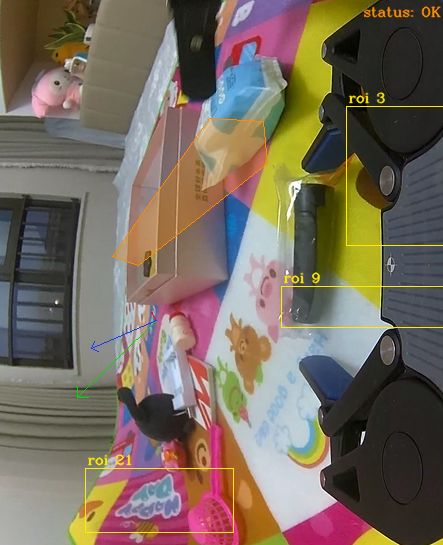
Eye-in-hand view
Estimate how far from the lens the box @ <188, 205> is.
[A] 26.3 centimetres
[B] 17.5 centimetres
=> [A] 26.3 centimetres
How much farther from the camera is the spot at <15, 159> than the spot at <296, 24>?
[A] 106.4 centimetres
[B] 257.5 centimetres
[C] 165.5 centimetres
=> [C] 165.5 centimetres
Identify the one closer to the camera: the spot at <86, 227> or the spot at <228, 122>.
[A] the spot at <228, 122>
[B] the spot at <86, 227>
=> [A] the spot at <228, 122>
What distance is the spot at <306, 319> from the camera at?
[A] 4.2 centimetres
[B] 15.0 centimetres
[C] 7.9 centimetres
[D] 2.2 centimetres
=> [B] 15.0 centimetres
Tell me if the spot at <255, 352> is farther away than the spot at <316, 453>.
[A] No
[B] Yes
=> [B] Yes
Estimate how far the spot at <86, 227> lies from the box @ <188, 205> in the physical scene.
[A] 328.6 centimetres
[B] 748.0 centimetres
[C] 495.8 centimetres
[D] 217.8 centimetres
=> [D] 217.8 centimetres
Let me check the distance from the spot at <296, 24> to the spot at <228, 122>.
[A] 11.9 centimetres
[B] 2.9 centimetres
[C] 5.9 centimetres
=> [A] 11.9 centimetres
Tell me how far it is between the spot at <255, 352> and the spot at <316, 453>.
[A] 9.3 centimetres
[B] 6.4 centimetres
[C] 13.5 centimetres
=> [A] 9.3 centimetres
